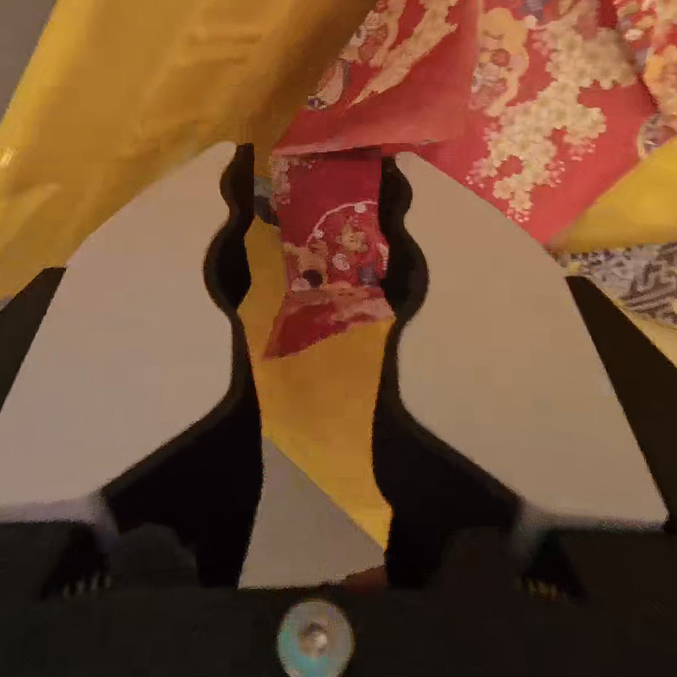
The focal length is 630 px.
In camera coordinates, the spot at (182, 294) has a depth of three inches.
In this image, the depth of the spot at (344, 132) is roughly five inches.
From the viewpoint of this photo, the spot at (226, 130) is six inches away.
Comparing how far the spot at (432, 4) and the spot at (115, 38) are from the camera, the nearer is the spot at (115, 38).
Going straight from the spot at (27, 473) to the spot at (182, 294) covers one inch.
